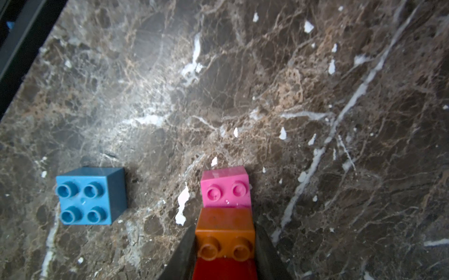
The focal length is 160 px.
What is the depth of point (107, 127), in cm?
11.4
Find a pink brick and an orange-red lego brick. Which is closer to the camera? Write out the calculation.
Pink brick: pixel (225, 184), depth ≈ 10.1 cm
Orange-red lego brick: pixel (225, 233), depth ≈ 8.0 cm
Compare the depths: 8.0 < 10.1
Answer: orange-red lego brick
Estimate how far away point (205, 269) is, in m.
0.077
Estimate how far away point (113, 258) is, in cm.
13.1
